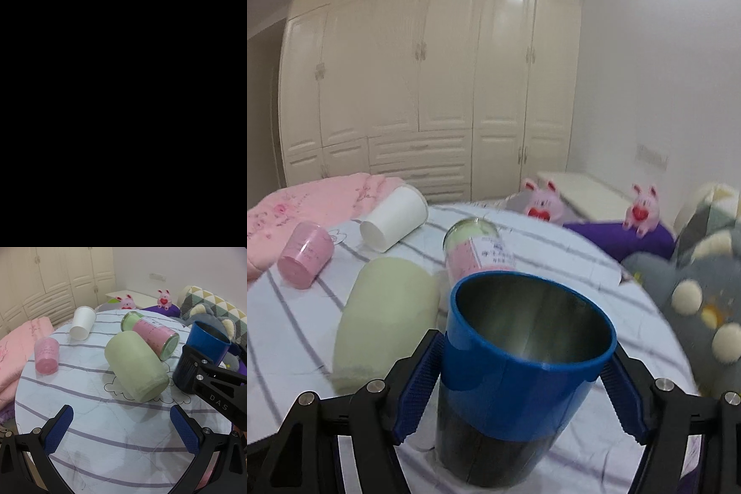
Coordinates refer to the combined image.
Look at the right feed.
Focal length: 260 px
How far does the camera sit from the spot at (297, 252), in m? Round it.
0.25 m
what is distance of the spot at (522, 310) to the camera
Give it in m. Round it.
0.12 m
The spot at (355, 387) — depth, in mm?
117 mm
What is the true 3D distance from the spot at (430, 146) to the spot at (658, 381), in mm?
1941 mm
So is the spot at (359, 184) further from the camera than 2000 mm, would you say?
no
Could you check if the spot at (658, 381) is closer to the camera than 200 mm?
yes
